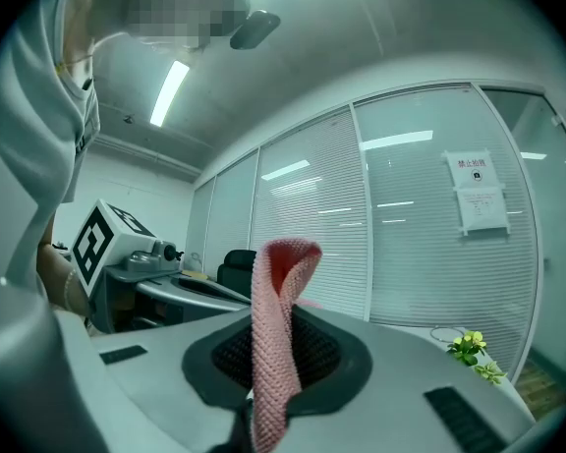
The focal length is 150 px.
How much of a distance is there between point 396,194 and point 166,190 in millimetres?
3417

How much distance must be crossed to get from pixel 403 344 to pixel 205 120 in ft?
10.146

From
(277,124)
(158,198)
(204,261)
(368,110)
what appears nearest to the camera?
(368,110)

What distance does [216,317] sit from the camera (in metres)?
0.074

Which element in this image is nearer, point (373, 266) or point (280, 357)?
point (280, 357)

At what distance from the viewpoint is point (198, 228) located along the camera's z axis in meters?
2.262

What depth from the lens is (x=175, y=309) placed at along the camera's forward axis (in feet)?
0.263

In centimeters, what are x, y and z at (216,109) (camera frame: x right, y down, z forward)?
(-107.6, -189.5, 191.9)

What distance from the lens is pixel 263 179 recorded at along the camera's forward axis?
1.403 metres

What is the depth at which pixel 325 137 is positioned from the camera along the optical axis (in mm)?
1048

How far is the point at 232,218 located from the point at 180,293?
1.635m

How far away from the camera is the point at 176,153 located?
239.7 centimetres

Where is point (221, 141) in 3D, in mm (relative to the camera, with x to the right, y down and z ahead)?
(-1079, -1502, 2286)

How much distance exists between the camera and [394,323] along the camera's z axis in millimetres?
587

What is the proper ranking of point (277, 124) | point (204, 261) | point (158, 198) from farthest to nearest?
1. point (158, 198)
2. point (204, 261)
3. point (277, 124)

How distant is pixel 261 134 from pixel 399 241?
170.3 cm

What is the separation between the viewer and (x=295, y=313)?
0.088 m

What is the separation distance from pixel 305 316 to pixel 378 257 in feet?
2.714

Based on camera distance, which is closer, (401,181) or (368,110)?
(401,181)

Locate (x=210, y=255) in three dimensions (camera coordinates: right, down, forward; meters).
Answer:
(-0.964, 0.392, 1.845)

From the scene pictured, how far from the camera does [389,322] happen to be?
605 mm

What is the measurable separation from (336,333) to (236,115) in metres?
2.901

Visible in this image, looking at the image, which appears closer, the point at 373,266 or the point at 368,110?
the point at 373,266
